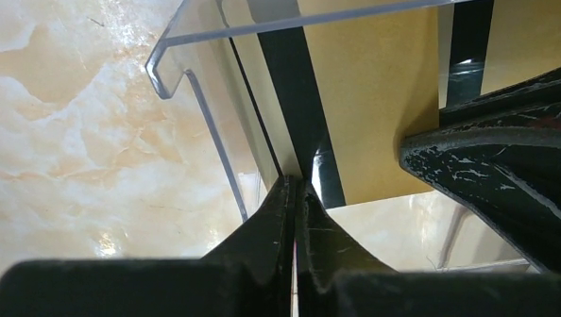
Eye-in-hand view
Out of the spot at (534, 100) and the spot at (219, 264), the one further from the camera is the spot at (534, 100).
Looking through the camera, the spot at (450, 51) is about 14.0 cm away.
From the lens, the spot at (386, 92) is about 11.7 cm away.
The spot at (218, 198) sits deeper in the scene than the spot at (464, 179), by 7.9 cm.
